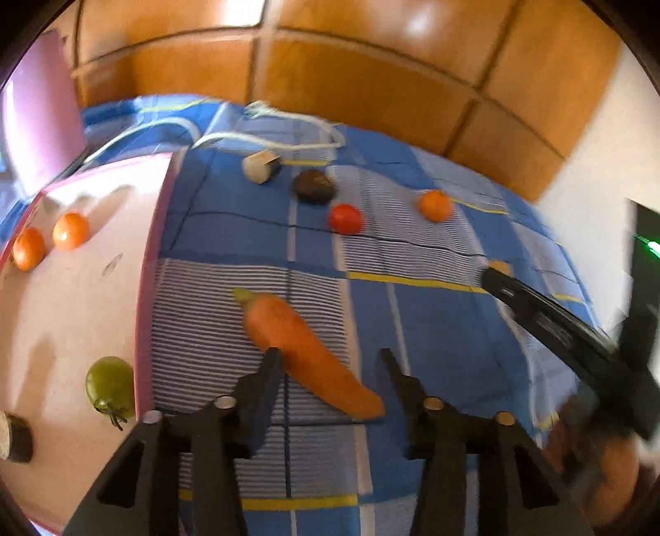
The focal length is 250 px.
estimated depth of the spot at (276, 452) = 0.110 meters.
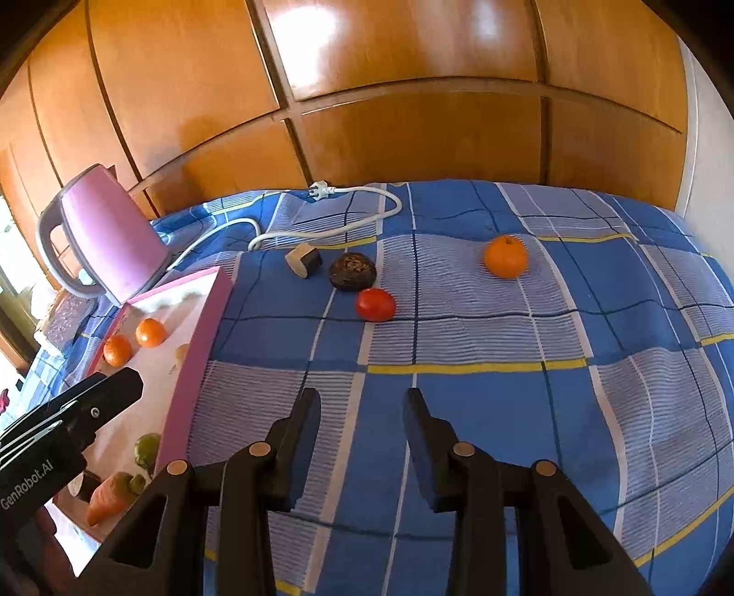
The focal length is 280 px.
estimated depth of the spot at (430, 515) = 0.119 meters.
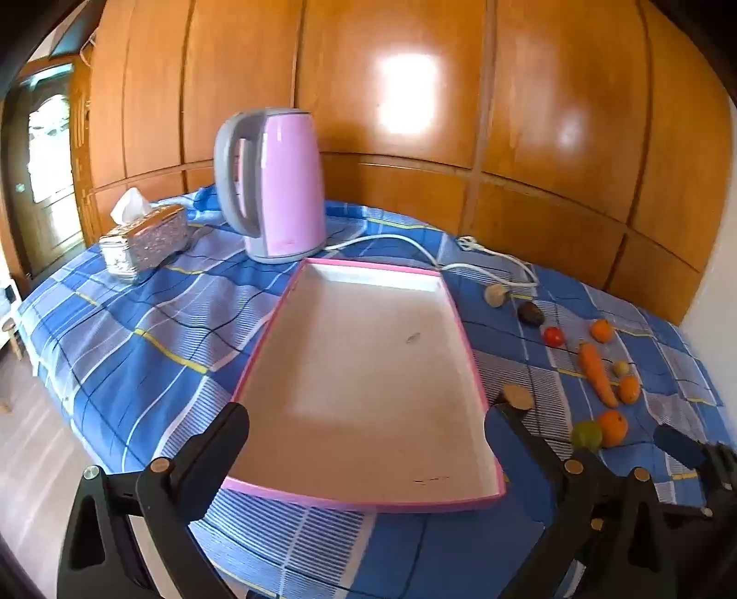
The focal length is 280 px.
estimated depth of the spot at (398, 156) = 0.491 meters.
